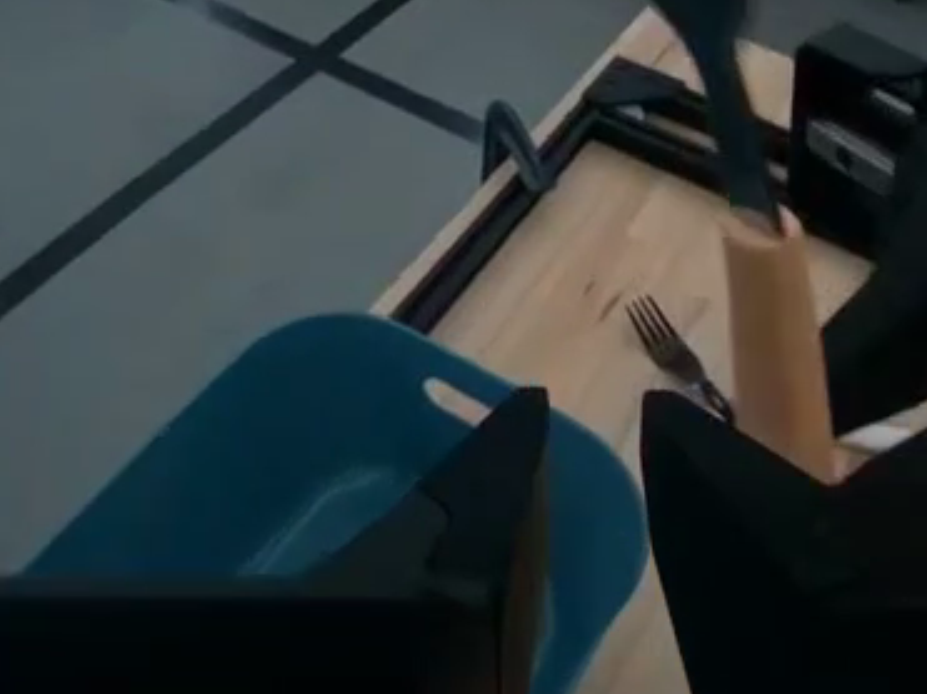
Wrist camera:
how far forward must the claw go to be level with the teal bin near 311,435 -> 24.6 cm in the pointing direction.
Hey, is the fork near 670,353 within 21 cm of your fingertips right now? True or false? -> false
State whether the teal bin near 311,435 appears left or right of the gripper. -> The answer is left.
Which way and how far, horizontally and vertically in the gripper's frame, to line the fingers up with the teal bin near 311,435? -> You'd move 11.9 cm to the left and 14.0 cm down.
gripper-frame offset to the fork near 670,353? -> In the end effector's frame, the offset from the fingertips to the fork near 670,353 is 7.1 cm to the right, 14.5 cm down and 35.3 cm forward.
